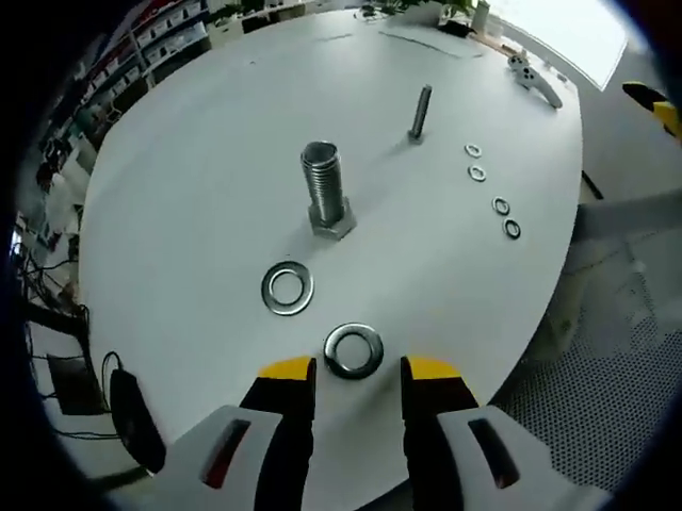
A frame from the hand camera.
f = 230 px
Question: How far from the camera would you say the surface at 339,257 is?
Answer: 15.0cm

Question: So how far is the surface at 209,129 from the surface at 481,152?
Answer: 32.4cm

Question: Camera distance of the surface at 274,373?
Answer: 8.4cm

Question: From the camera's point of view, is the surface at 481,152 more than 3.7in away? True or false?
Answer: true

